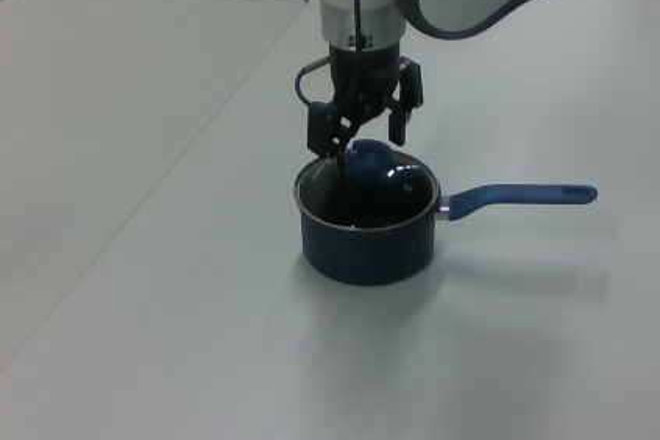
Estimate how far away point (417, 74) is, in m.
1.052
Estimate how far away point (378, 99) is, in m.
1.033
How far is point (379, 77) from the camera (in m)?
0.978
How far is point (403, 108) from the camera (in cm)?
106.7
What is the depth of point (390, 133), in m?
1.108
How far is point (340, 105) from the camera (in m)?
1.006
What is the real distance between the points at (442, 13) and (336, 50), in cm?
18.4
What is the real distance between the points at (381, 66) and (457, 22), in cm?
16.1
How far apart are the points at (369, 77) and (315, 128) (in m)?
0.081
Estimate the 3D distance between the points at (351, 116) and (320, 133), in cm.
4.2
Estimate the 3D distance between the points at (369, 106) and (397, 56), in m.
0.064
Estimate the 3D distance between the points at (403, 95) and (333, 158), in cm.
11.9
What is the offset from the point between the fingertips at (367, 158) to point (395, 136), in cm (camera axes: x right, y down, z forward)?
3.4, -2.6, 1.2
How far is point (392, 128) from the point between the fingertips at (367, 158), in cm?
4.7
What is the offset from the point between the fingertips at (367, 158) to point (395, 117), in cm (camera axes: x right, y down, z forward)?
3.2, -4.6, -0.5
